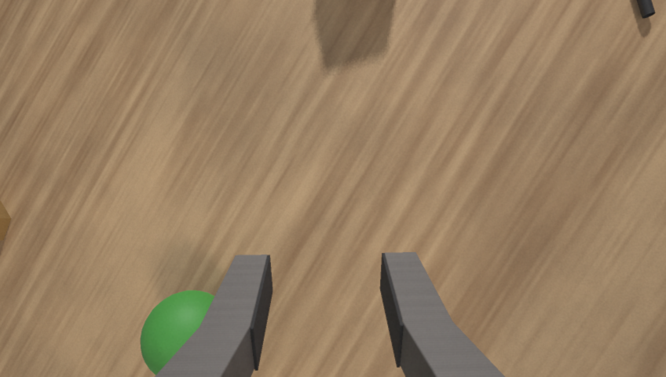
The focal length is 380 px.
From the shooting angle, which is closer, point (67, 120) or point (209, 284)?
point (209, 284)

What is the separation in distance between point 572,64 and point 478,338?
5.40 inches

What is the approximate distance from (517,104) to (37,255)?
0.953 feet

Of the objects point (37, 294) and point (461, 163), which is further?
point (37, 294)

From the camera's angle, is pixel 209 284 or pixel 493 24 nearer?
pixel 493 24

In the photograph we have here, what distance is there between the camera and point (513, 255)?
0.592ft

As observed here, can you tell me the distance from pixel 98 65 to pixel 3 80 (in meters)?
0.07

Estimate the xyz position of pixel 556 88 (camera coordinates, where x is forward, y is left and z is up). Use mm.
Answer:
(182, -106, 48)

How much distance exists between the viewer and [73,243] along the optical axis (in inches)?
9.18

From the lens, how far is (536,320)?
176mm

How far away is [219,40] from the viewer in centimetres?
22.3

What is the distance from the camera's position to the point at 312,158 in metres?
0.20

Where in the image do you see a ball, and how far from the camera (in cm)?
(172, 326), 17.1 cm

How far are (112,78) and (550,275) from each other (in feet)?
0.88

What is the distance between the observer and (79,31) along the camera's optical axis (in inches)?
9.63

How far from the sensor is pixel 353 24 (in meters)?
0.21

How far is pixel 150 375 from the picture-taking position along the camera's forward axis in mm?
215

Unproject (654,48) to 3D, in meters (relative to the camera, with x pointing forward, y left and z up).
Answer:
(0.175, -0.147, 0.064)
